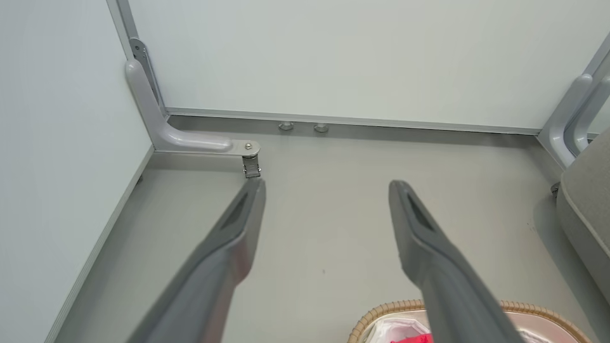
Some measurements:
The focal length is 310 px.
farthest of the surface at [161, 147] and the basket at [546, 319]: The surface at [161, 147].
